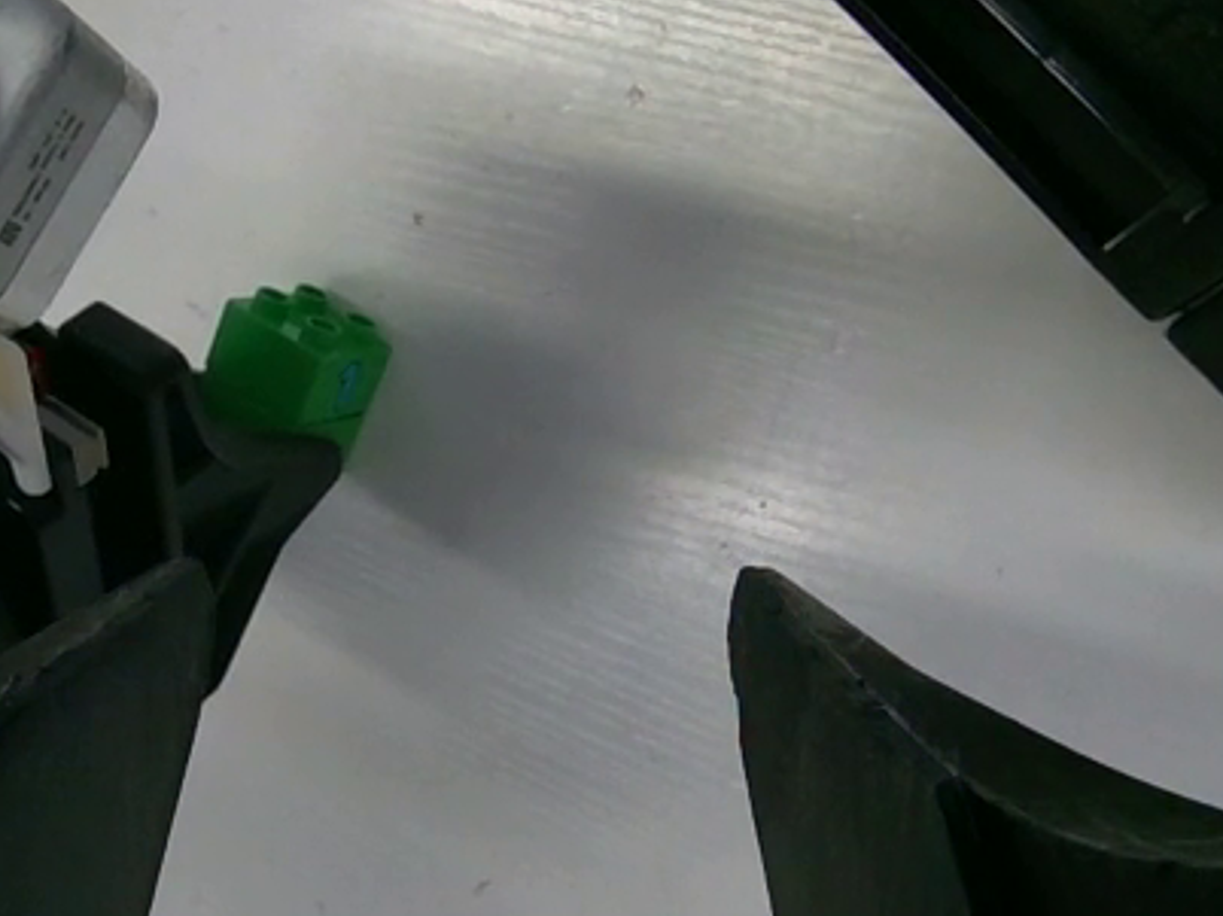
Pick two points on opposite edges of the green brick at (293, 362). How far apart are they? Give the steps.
Actual size ~ 4.1 cm
Edges: (218, 337), (377, 390)
Size in pixels = sqrt((377 - 218)**2 + (390 - 337)**2) = 168 px
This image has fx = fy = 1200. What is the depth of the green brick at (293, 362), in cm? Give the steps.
Depth = focal length * actual size / size in pixels = 1200 * 4.1 / 168 = 29.3 cm
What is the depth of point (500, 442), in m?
0.293
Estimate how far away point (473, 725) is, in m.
0.312
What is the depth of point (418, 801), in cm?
32.4
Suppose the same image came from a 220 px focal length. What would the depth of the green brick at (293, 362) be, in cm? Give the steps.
Depth = focal length * actual size / size in pixels = 220 * 4.1 / 168 = 5.4 cm
